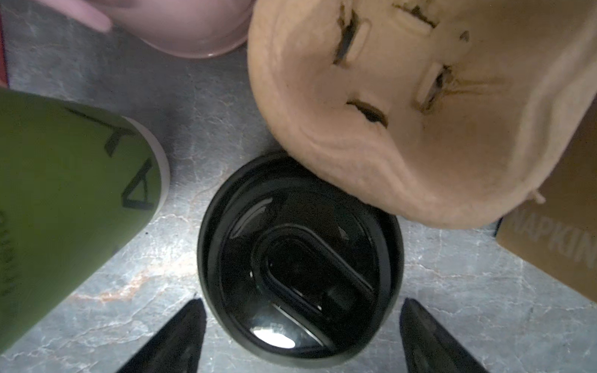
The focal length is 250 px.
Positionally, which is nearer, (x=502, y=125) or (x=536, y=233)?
(x=502, y=125)

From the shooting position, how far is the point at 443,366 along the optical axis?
0.231 feet

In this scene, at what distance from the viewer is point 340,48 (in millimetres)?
110

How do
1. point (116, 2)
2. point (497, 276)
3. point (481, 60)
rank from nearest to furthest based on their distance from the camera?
point (116, 2)
point (481, 60)
point (497, 276)

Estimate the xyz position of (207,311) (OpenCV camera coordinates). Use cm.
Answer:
(-5.5, 7.0, 15.8)

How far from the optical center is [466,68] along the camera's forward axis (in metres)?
0.10

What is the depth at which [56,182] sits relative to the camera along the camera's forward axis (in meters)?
0.07

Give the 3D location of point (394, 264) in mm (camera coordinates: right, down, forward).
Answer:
(39, 29, 102)

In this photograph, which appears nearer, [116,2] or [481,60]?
[116,2]

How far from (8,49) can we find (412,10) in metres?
0.20

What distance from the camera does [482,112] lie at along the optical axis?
0.298 feet

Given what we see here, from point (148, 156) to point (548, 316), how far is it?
9.58 inches

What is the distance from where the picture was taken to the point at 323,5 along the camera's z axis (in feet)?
0.25

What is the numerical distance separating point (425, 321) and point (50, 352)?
0.728 feet

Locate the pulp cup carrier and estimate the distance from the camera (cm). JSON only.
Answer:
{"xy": [424, 89], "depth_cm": 11.1}

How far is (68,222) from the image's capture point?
0.239 feet

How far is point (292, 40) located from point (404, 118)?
6.7cm

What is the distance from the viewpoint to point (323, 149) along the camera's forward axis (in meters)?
0.08
